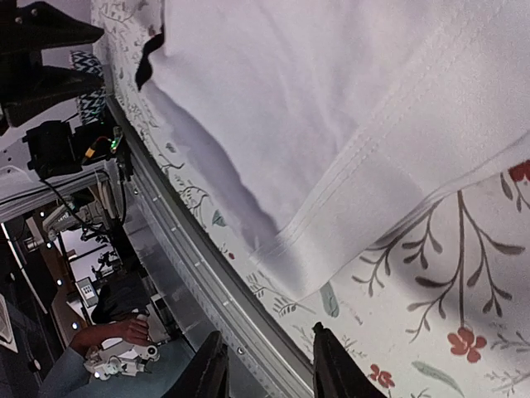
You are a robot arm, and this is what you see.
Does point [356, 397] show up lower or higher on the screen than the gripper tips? lower
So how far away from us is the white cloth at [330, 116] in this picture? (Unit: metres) approximately 0.095 m
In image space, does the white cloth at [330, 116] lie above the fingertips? yes
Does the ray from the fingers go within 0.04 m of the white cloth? no
